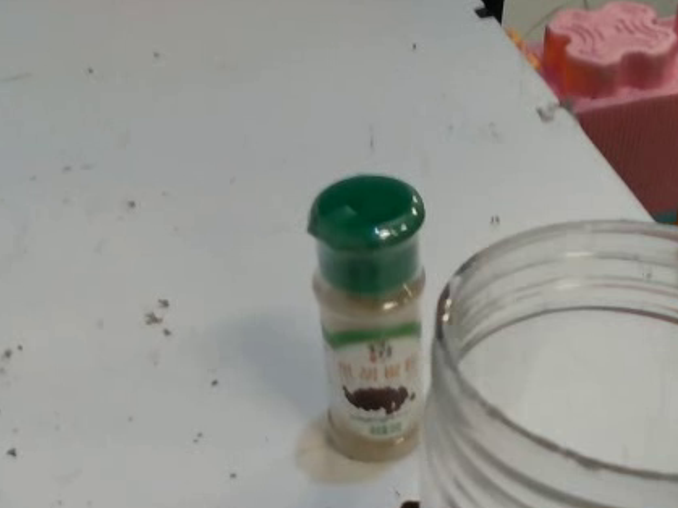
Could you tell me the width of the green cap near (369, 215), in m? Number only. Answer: 0.034
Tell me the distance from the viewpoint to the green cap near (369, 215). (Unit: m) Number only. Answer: 0.305
